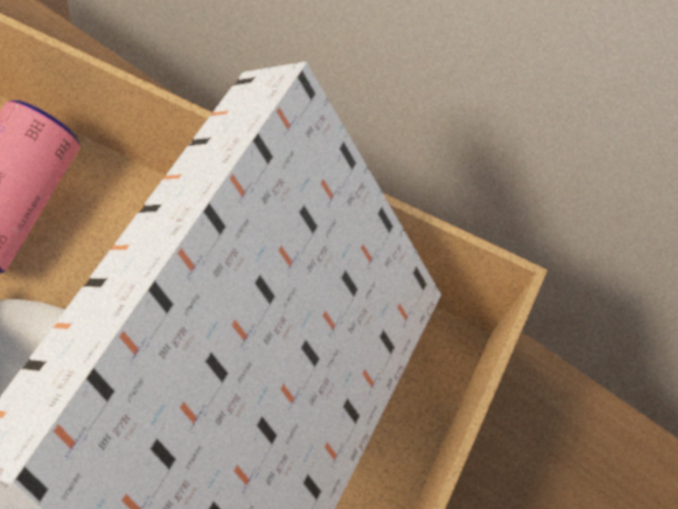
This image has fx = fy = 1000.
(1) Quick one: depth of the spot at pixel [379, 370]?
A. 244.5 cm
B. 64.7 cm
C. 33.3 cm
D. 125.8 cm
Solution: B. 64.7 cm
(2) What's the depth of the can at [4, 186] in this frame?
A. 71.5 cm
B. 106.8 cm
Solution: A. 71.5 cm
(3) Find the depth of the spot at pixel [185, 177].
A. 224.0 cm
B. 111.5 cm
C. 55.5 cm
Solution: C. 55.5 cm
